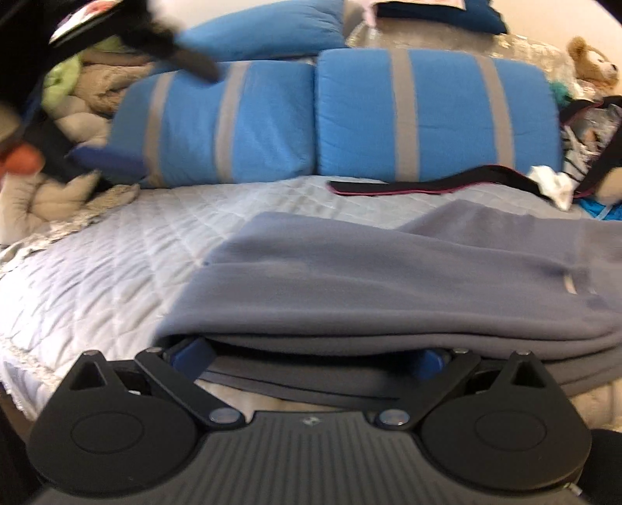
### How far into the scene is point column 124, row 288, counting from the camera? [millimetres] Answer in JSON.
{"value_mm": 242}

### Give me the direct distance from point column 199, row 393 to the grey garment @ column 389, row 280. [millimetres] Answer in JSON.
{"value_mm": 108}

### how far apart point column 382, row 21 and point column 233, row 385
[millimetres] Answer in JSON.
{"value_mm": 829}

